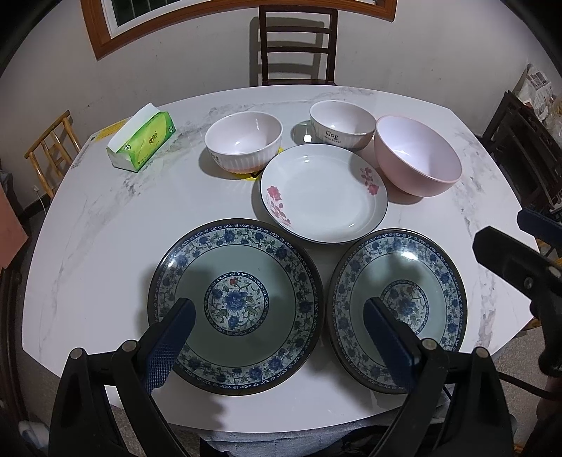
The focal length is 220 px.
camera depth of the spot at pixel <361, 338> (centimetres)	20.2
the spot at pixel <201, 405> z distance from camera (centimetres)	17.5
measured depth of the spot at pixel <304, 126> (centimetres)	38.2
distance from camera to the spot at pixel <282, 387> (centimetres)	18.7
nearer item, the spot at pixel <378, 400> vs the spot at pixel <132, 90>	spot at pixel <378, 400>
